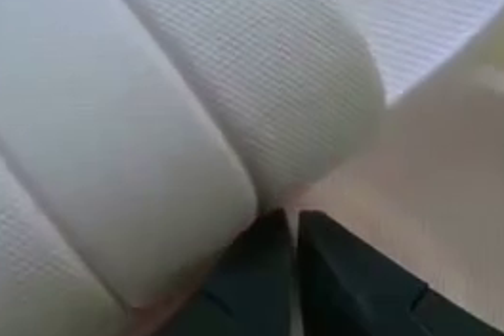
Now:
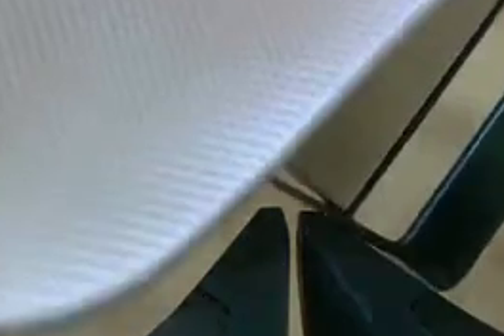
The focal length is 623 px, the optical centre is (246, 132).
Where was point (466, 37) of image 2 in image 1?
hidden
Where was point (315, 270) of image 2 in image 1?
on the gripper
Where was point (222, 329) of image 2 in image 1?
on the gripper
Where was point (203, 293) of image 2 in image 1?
on the gripper
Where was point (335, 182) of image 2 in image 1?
out of view
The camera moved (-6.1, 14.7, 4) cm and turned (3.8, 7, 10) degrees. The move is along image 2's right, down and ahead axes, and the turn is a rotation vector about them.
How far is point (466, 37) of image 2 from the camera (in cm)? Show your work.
Match in image 1: hidden, so can't triangulate
Estimated depth ≈ 28.3 cm
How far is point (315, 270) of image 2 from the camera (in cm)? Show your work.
Match in image 1: it moves with the camera, so can't triangulate
Estimated depth ≈ 8.6 cm
